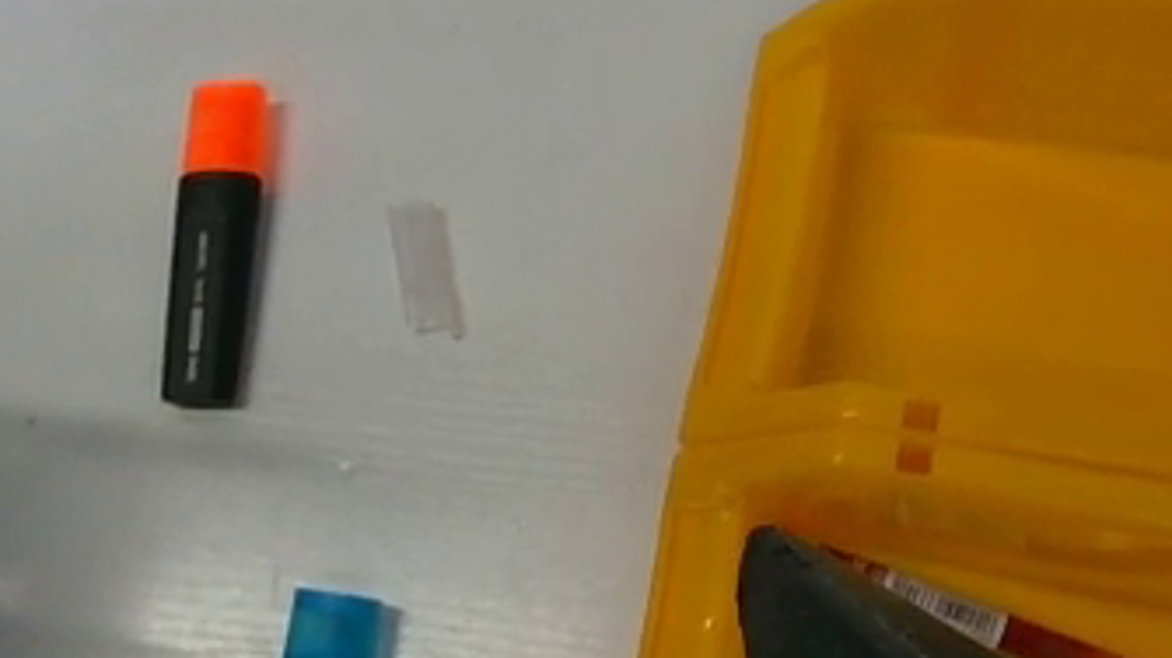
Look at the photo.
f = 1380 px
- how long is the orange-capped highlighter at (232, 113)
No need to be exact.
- 106 mm
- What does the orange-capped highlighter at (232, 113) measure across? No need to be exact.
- 26 mm
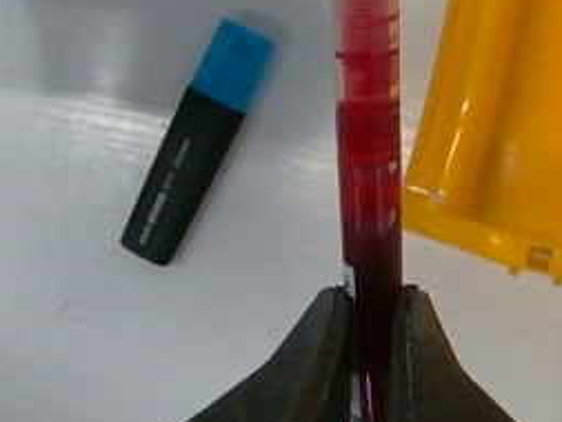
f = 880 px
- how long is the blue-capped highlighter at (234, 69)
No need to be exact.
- 102 mm
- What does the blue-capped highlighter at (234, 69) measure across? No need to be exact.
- 26 mm
